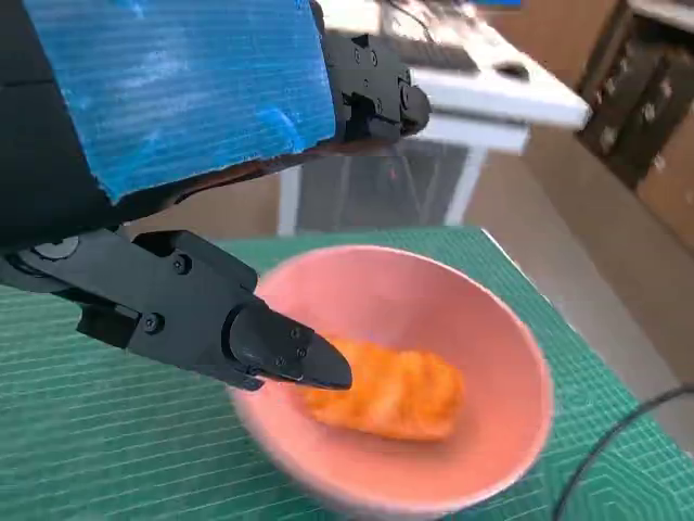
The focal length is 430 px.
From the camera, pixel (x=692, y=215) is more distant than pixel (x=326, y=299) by 58 in.
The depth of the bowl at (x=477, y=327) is 12 in.
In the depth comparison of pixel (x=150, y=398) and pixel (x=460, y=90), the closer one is pixel (x=150, y=398).
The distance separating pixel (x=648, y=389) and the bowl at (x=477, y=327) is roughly 48 in.
